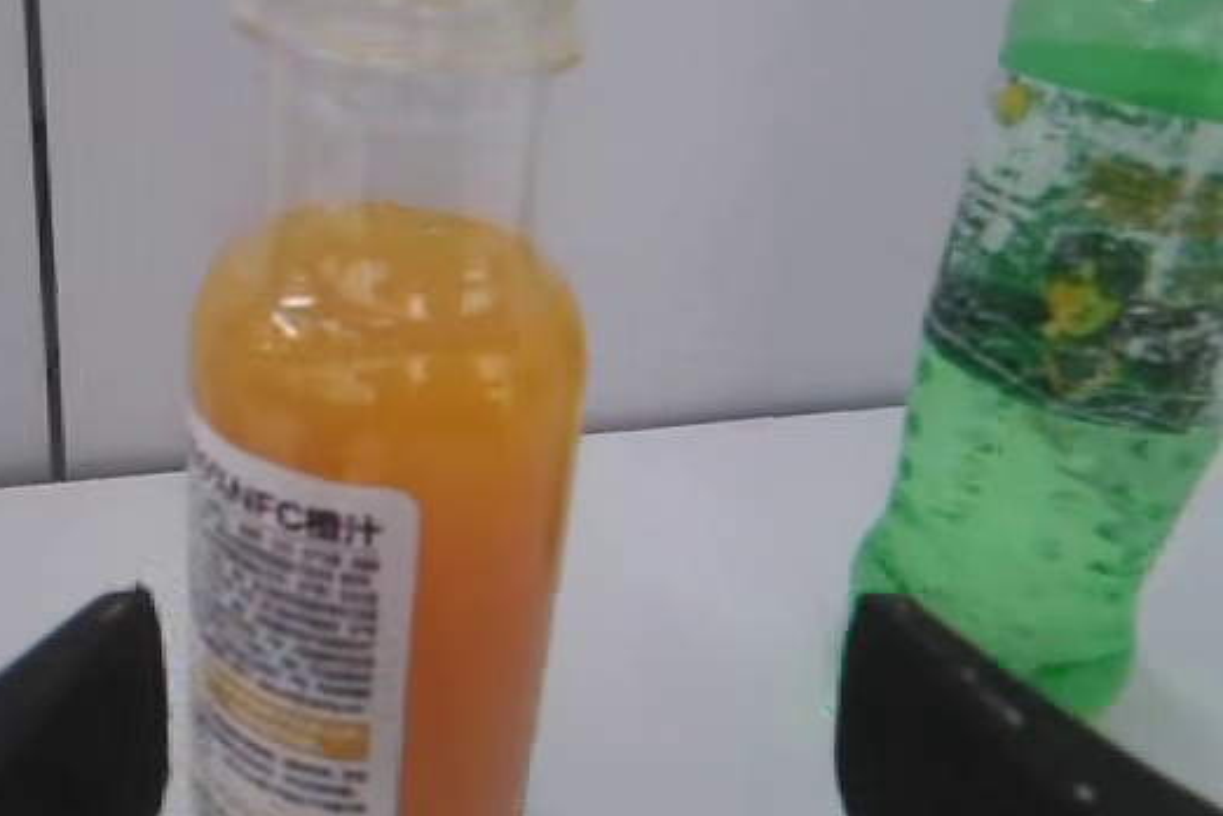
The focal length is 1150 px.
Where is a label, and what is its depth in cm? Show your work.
Location: (1078, 287)
Opposite edges: (1062, 410), (1133, 109)
Size in the image = sqrt((1133 - 1062)^2 + (410 - 109)^2) = 309 px
True size: about 5.9 cm
Distance = focal length * true size / size in the image = 1150 * 5.9 / 309 = 22.0 cm
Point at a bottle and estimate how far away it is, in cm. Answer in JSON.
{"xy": [1060, 446], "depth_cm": 23.3}
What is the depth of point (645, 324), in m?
0.393
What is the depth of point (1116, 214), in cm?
21.6
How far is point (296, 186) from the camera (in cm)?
32.8
